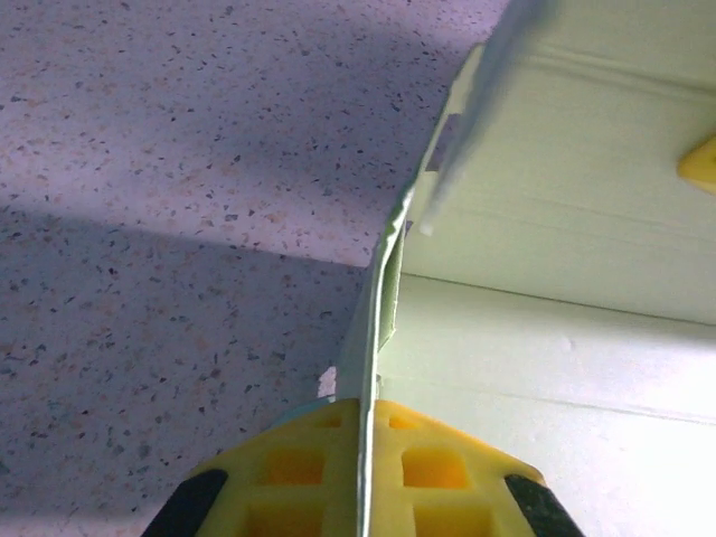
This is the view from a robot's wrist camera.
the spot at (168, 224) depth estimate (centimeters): 15.9
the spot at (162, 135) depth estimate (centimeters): 17.5
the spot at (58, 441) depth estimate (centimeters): 12.3
